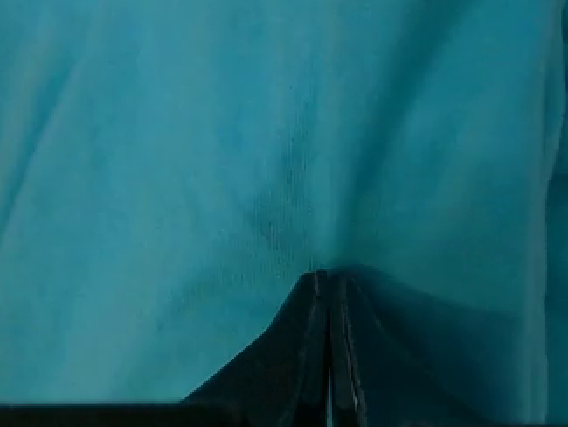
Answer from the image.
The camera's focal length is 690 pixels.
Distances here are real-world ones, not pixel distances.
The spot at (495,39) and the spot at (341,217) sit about 4.4 centimeters from each other.
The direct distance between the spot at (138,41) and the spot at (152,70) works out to 0.9 centimeters.
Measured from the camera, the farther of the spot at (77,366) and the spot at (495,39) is the spot at (77,366).
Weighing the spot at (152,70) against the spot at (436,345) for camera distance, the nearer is the spot at (436,345).
